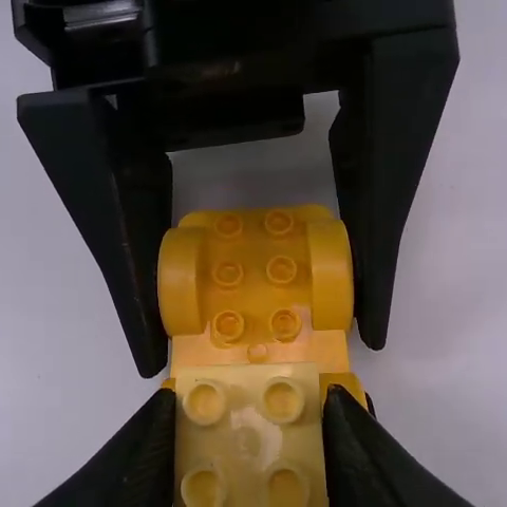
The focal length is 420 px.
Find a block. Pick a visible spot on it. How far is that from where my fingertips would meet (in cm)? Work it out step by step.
Where the fingertips would meet: pixel (251, 410), depth: about 9.5 cm
Block: pixel (248, 449), depth: about 8.6 cm
Ahead = object depth - fingertip depth = 8.6 - 9.5 = -0.9 cm
Right of the fingertips: about -0.1 cm
Down from the fingertips: about 0.5 cm
Total distance = sqrt(ahead^2 + right^2 + down^2) = sqrt((-0.9)^2 + (-0.1)^2 + 0.5^2) = 1.0 cm
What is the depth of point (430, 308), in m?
0.138
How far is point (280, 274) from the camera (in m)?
0.104
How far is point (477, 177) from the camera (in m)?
0.154
